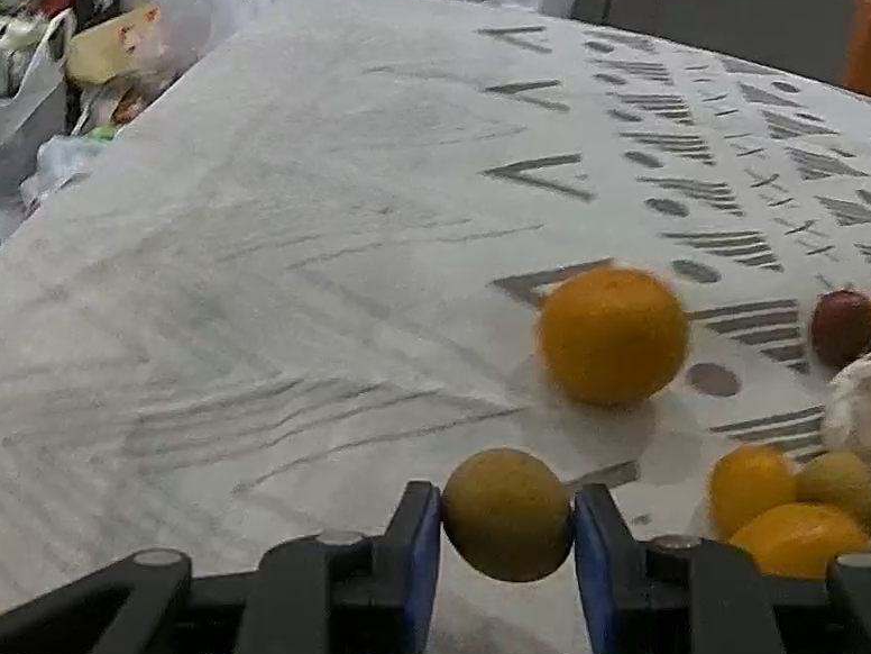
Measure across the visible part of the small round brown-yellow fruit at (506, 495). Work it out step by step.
Real size: about 2.3 cm
Opposite edges: (506, 448), (506, 580)
Size in the image = 580 - 448 = 132 px
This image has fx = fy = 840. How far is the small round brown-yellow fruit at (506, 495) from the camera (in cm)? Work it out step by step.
Distance = focal length * real size / size in the image = 840 * 2.3 / 132 = 14.6 cm
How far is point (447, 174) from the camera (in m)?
0.33
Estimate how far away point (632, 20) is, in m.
1.72
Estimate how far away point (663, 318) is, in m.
0.24
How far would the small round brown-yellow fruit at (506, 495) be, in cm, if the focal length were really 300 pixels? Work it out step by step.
Distance = focal length * real size / size in the image = 300 * 2.3 / 132 = 5.2 cm
